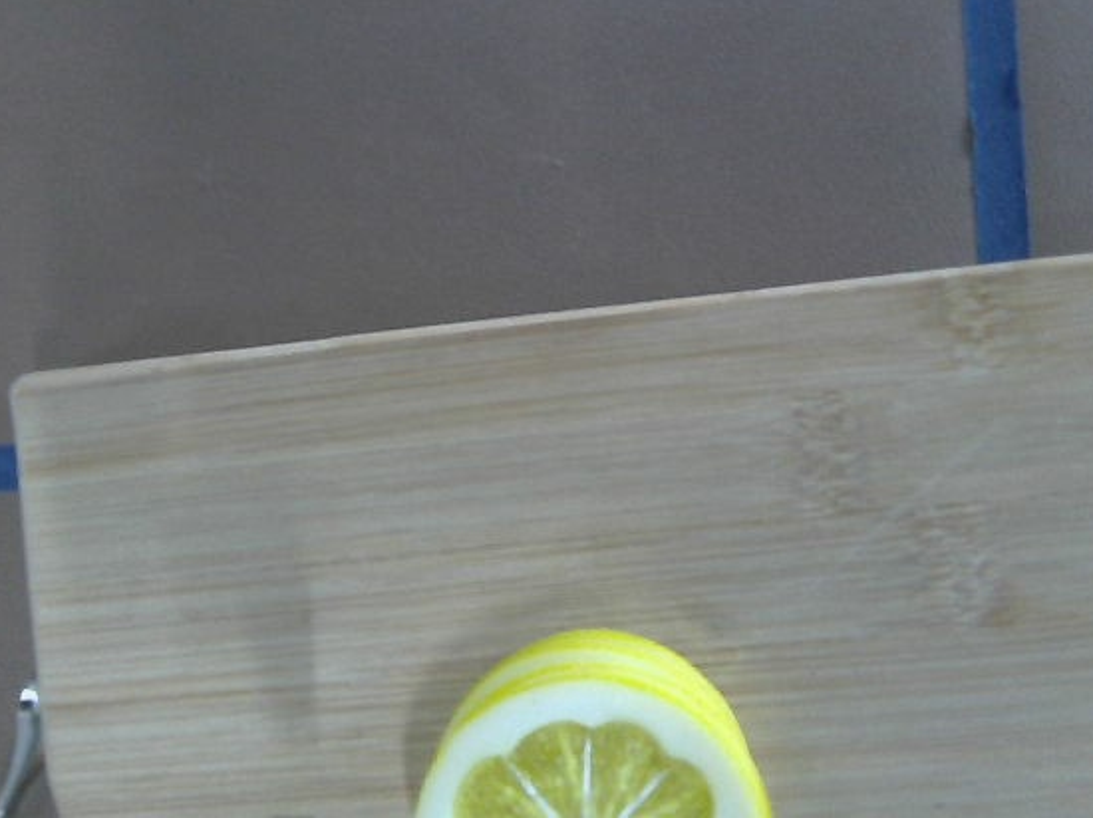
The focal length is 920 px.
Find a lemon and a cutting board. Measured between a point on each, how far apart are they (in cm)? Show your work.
Lemon: at (593, 723), depth ≈ 15.3 cm
Cutting board: at (867, 495), depth ≈ 16.9 cm
Difference in the image plane ≈ 6.3 cm
Depth difference = 16.9 − 15.3 = 1.6 cm
Total distance = √(difference in the image plane² + depth difference²) = √(6.3² + 1.6²) = 6.5 cm
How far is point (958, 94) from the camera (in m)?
0.185
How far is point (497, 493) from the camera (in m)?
0.174
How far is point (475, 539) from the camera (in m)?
0.174
